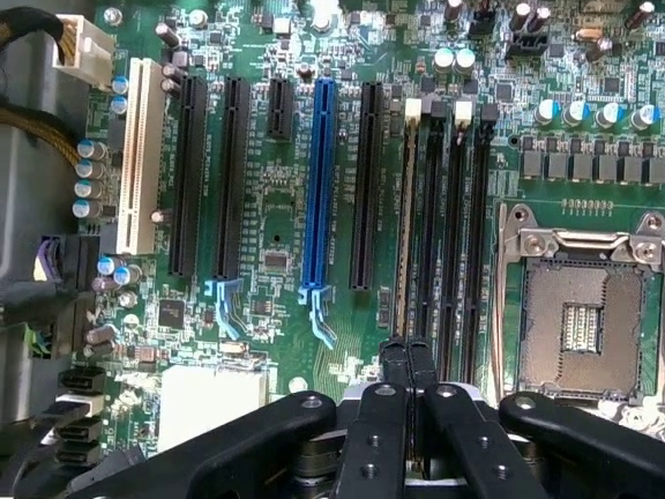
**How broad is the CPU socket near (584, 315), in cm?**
4.9 cm

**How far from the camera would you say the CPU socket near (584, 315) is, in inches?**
7.6 in

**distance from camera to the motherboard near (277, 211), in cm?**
20.5 cm

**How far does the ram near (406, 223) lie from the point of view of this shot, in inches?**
7.8 in

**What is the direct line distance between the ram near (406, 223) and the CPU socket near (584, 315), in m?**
0.085 m

